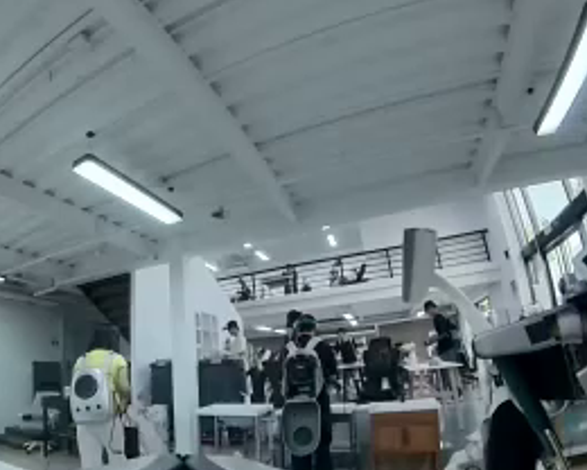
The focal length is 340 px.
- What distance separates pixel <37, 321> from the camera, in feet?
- 15.5 feet
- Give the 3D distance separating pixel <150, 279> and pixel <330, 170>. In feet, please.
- 9.9 feet
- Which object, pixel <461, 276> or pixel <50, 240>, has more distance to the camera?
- Pixel <461, 276>
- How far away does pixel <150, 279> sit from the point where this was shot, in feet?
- 15.3 feet
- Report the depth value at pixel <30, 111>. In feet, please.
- 5.9 feet
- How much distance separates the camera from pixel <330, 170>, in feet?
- 11.2 feet
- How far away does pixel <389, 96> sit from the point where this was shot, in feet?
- 8.3 feet
